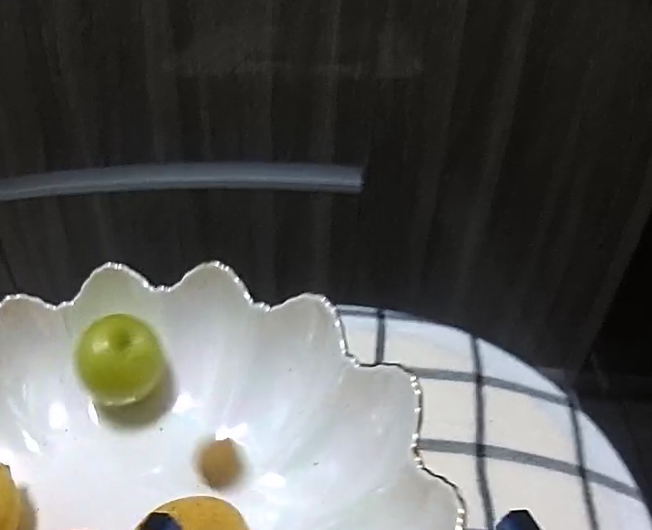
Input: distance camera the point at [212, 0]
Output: Around 54.8 centimetres.
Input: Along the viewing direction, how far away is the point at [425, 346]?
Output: Around 32.9 centimetres.
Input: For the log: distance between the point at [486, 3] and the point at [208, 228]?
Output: Around 48.1 centimetres.
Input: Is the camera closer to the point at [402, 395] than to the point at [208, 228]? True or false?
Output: True.
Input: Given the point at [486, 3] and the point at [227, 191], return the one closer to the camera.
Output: The point at [486, 3].
